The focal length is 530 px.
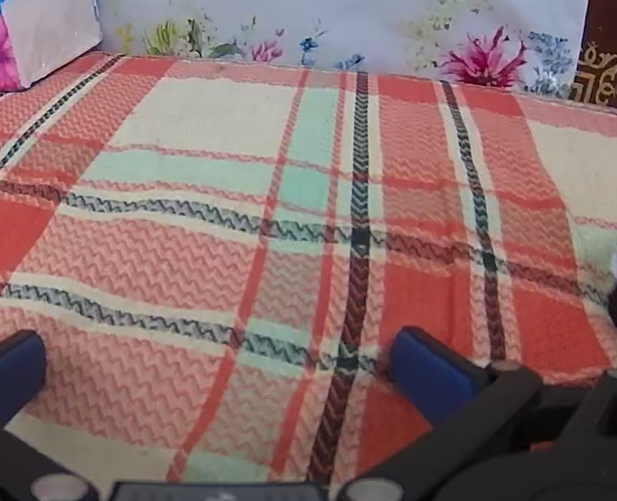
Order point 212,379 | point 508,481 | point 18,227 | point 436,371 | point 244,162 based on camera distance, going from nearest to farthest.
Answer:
1. point 508,481
2. point 436,371
3. point 212,379
4. point 18,227
5. point 244,162

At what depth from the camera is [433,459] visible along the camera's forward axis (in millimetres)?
72

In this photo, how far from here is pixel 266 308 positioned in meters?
0.15

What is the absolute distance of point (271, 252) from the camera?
0.17 meters

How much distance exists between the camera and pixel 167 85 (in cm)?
26.5

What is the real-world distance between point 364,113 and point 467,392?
7.14 inches

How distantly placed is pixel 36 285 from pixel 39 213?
3.8cm

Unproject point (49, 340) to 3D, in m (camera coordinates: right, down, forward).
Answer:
(-0.072, 0.027, 0.137)

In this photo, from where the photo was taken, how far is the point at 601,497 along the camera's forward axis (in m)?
0.06

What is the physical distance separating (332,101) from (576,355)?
0.554 ft

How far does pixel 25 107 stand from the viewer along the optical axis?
0.776ft

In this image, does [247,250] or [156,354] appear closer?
[156,354]

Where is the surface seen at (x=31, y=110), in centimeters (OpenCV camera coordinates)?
(-13.7, -6.9, 23.3)

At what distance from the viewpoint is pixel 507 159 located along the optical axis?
9.12 inches

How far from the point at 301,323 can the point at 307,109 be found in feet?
0.43

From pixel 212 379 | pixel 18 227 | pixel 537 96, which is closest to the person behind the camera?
pixel 212 379

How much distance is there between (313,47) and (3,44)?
186 millimetres

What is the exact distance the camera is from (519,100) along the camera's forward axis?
285 mm

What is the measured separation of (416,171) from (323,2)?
14.6 centimetres

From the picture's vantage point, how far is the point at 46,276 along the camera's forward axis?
155 mm

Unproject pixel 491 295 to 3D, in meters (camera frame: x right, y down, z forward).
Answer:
(0.060, 0.015, 0.168)

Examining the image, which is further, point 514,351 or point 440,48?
point 440,48

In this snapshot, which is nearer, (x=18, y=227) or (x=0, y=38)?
(x=18, y=227)
